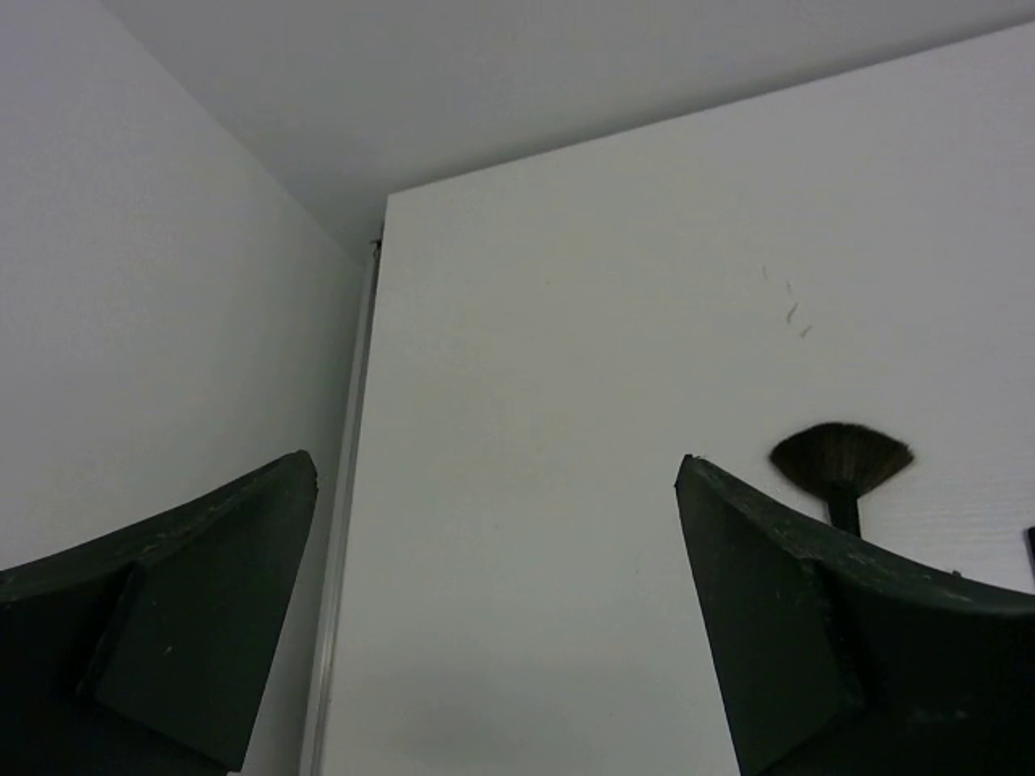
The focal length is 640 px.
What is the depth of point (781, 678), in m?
0.09
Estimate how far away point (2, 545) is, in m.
0.38
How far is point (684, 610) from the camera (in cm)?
39.4
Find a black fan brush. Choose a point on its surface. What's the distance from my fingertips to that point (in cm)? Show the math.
Where the fingertips would meet: pixel (494, 468), depth ~ 14.9 cm
Black fan brush: pixel (835, 461), depth ~ 39.2 cm
Forward = object depth - fingertip depth = 39.2 - 14.9 = 24.3 cm
Right of the fingertips ~ 20.1 cm
Down from the fingertips ~ 2.7 cm
Straight-line distance = sqrt(forward**2 + right**2 + down**2) = sqrt(24.3**2 + 20.1**2 + 2.7**2) = 31.7 cm
